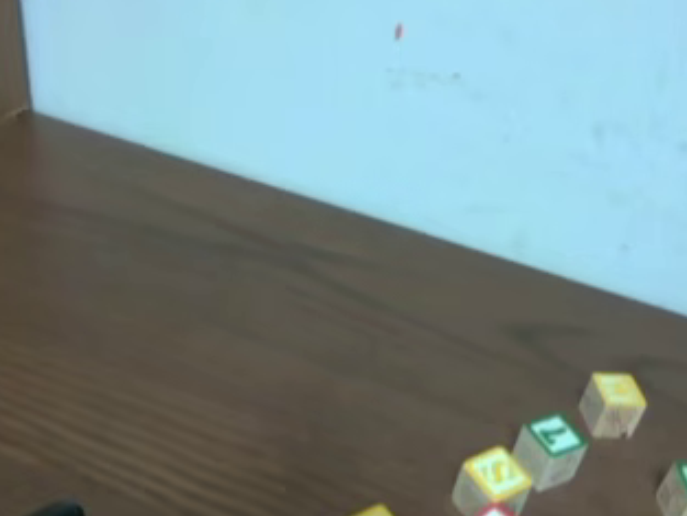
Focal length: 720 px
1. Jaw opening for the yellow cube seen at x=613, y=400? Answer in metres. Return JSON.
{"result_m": 0.041}
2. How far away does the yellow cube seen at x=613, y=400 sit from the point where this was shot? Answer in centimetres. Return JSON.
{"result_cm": 46.2}
